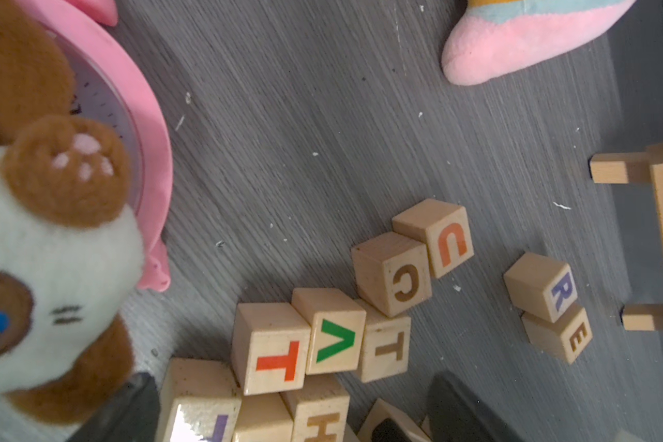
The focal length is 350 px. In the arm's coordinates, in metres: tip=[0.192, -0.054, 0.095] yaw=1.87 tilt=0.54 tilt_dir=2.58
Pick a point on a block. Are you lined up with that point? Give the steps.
Block: pixel (272, 332)
Spot straight below the gripper: (214, 287)
Offset right in the picture ~ 0.018 m
Offset up in the picture ~ -0.012 m
Picture right, in the arm's axes = (cos(yaw), sin(yaw)) = (cos(1.87), sin(1.87)) = (-0.295, 0.956)
Picture up, in the arm's axes = (-sin(yaw), cos(yaw)) = (-0.956, -0.295)
Move = offset right * picture right + offset up * picture up = 0.018 * (-0.295, 0.956) + (-0.012) * (-0.956, -0.295) = (0.006, 0.021) m
Goal = tip + move = (0.192, -0.054) + (0.006, 0.021) = (0.198, -0.033) m
Distance to move = sqrt(0.006**2 + 0.021**2) = 0.022 m
Lined up (within 0.02 m)? 0.022 >= 0.02, so no
